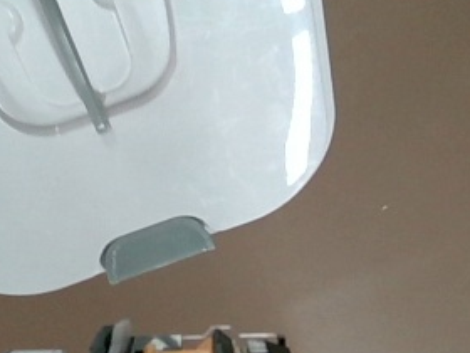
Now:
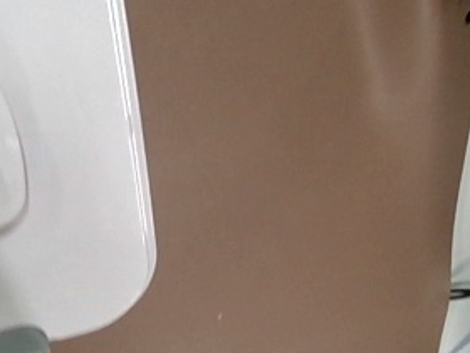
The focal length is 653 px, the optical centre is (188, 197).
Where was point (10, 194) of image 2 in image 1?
[152, 42]
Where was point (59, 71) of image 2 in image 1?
out of view
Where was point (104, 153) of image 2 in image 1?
out of view
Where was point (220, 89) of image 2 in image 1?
out of view
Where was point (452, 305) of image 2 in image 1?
out of view
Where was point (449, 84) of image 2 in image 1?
out of view
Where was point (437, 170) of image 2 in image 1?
out of view
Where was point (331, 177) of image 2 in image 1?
out of view
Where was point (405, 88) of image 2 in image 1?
out of view
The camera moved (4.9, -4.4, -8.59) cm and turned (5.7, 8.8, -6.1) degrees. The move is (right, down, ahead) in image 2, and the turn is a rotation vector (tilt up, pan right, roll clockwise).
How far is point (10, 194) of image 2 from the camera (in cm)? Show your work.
Same point in image 1: (152, 42)
Lens distortion: small
Without the rotation = (152, 42) rotated by (-5.7, -8.8, 6.1) degrees = (65, 99)
Shift in y = 99 − 194 = -95 px
Pixels from centre = 99 − 197 = -98 px
Depth = (focal length × move down − pixels from centre × move ahead) / shift = (653 × (-4.4) − (-98) × (-8.59)) / (-95) = (-2873.2 − 841.82) / (-95) = -3715.02 / (-95) = 39.1 cm
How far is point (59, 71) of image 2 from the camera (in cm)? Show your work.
Same point in image 1: out of view, so can't triangulate
Depth by eye ≈ 35.8 cm
